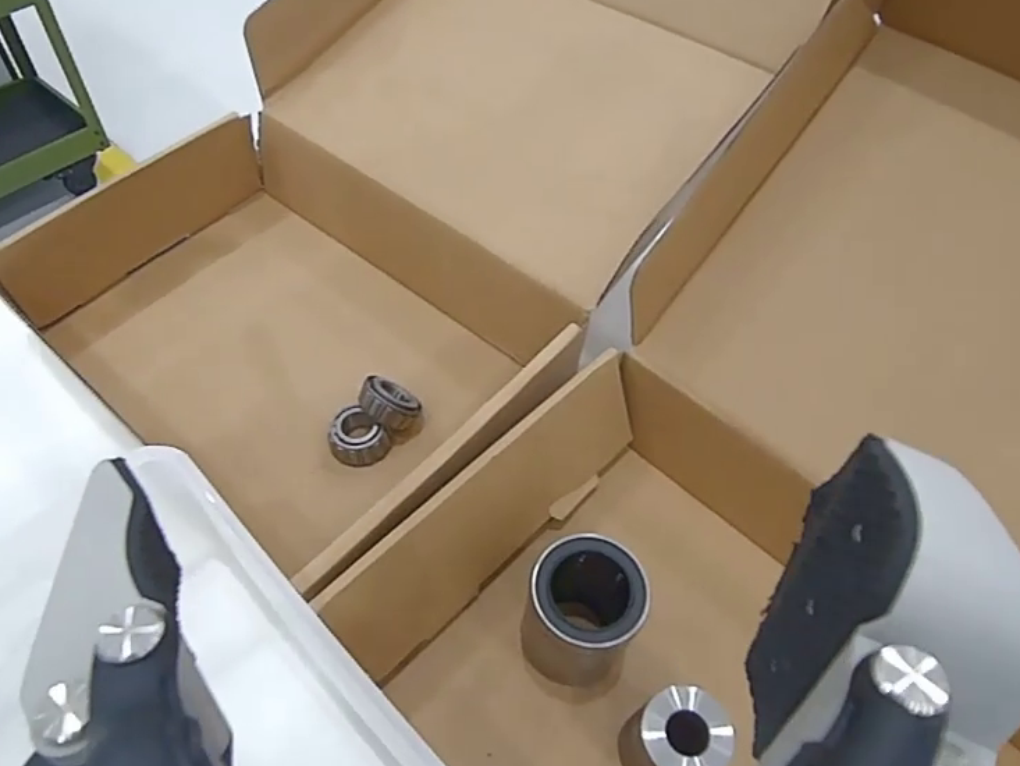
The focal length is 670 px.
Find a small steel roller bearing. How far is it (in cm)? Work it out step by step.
Pixel: (381, 401)
Edge pixels: (363, 383), (417, 425)
Size in the image = √((417 − 363)² + (425 − 383)²) = 68 px
True size ≈ 3.9 cm
Distance from the camera = focal length × true size / size in the image = 670 × 3.9 / 68 = 38.4 cm
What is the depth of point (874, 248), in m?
0.30
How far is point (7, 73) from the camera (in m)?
1.48
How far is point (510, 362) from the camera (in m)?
0.43
